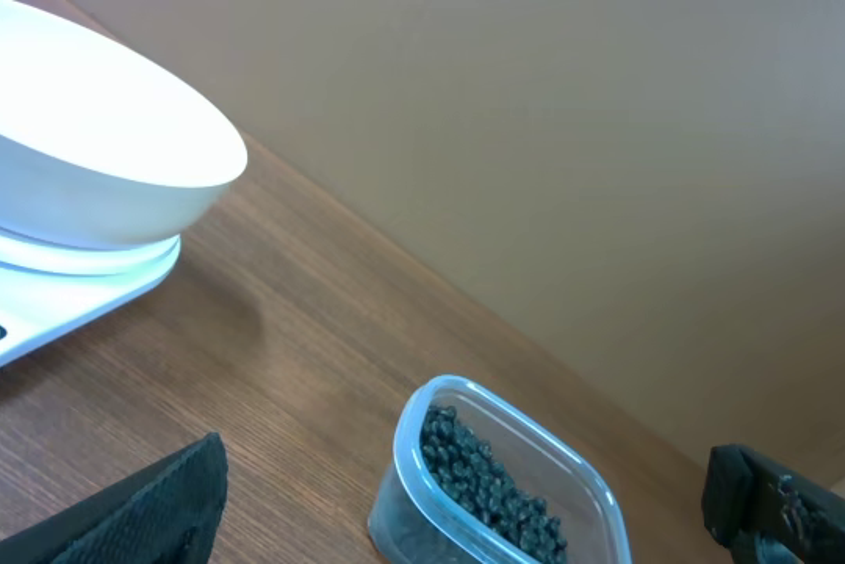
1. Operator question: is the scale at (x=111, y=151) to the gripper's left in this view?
Yes.
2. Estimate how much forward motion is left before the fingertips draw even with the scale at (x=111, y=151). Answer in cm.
About 27.0 centimetres.
